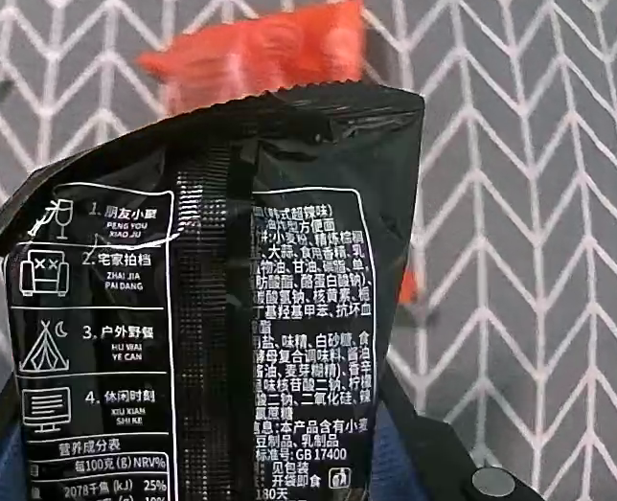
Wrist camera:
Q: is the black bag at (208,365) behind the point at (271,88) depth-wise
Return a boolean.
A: false
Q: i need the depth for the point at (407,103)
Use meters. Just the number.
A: 0.109
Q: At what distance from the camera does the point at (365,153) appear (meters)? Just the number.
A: 0.106
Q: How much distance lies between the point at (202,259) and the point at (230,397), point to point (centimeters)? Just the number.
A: 2.4
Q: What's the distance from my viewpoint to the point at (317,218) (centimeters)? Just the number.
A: 10.2
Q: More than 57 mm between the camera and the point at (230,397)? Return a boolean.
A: true
